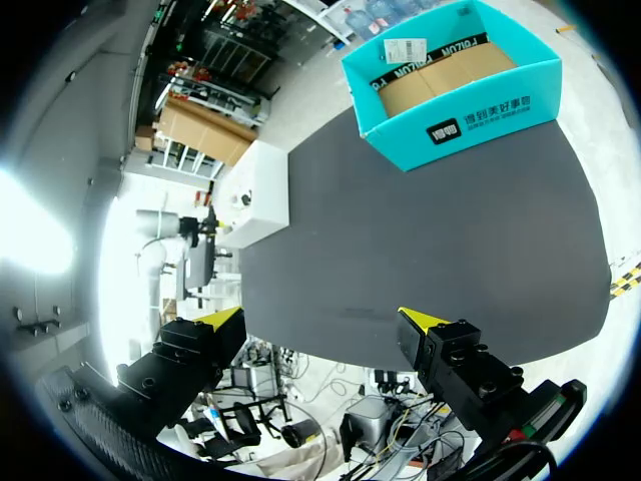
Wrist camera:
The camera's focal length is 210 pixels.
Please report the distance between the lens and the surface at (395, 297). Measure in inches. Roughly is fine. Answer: 16in
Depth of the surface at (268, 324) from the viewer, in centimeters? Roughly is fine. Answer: 71cm
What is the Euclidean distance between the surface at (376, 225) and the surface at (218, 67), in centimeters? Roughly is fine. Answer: 514cm
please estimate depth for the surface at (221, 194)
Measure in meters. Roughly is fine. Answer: 0.91m
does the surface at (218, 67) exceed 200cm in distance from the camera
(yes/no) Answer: yes
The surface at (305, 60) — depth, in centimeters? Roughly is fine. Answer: 261cm
